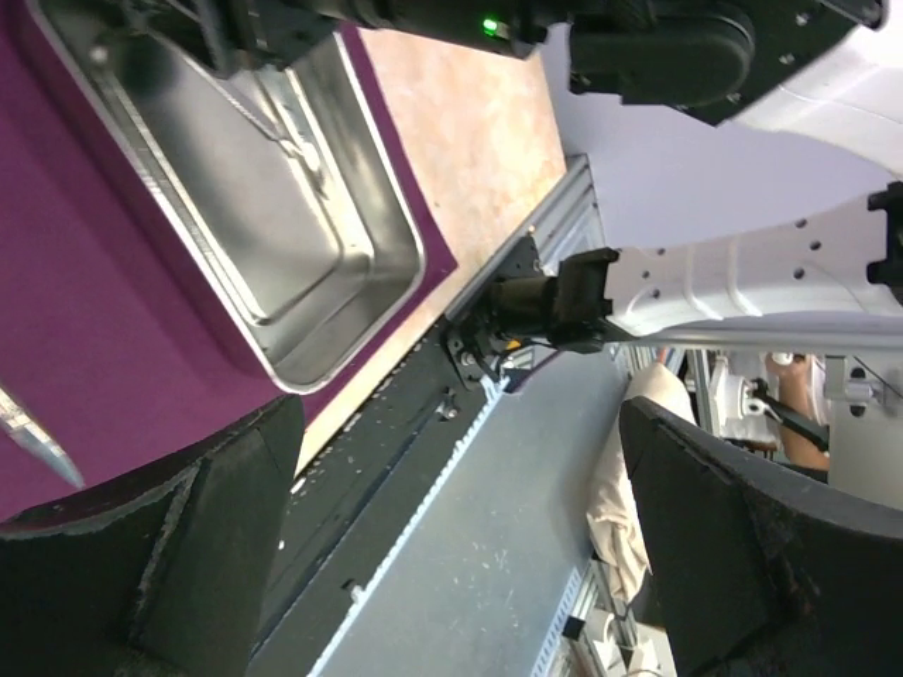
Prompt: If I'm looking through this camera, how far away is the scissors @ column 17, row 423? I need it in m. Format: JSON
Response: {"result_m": 0.245}

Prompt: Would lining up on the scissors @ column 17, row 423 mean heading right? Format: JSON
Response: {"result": false}

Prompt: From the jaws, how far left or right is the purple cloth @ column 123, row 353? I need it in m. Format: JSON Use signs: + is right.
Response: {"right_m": -0.174}

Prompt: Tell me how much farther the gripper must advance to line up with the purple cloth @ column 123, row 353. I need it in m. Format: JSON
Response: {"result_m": 0.092}

